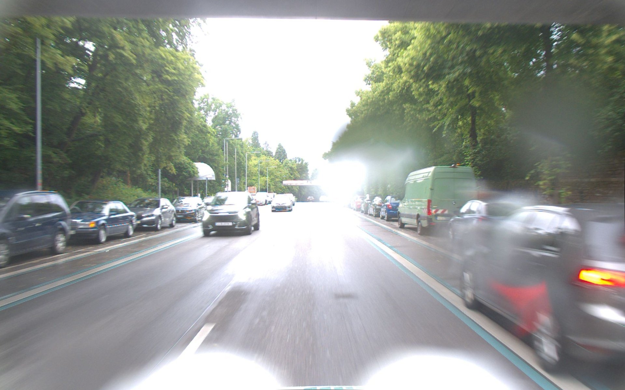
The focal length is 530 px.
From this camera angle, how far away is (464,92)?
22140 millimetres

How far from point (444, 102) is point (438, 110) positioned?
2.92 metres

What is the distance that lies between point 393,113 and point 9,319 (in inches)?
1142

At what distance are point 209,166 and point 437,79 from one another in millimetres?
46043

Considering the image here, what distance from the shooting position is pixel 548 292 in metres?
4.66

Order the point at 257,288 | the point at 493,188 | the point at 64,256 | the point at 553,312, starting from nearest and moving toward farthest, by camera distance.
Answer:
the point at 553,312, the point at 257,288, the point at 64,256, the point at 493,188

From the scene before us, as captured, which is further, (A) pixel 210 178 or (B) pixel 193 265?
(A) pixel 210 178

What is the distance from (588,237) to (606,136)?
1881 centimetres

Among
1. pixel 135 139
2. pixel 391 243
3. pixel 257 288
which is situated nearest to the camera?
pixel 257 288

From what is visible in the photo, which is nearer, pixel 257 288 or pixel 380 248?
pixel 257 288

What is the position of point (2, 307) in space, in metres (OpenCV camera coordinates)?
(-4.55, 1.60, 7.58)

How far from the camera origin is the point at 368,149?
57.3 m

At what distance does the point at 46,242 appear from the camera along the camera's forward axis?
13.9 m

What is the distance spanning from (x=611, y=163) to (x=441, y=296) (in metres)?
19.2

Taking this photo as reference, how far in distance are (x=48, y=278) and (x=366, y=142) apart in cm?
3948

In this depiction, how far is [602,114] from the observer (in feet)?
67.7

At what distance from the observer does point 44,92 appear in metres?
21.8

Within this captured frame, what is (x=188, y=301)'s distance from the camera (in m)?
7.64

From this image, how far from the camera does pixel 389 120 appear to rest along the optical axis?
33542 millimetres

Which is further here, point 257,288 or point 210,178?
point 210,178

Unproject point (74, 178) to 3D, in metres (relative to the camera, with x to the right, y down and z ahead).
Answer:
(-13.69, -0.70, 29.63)

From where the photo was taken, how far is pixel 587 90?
22.6 m

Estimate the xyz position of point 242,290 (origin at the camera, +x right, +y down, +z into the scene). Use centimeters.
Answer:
(-120, 151, 844)
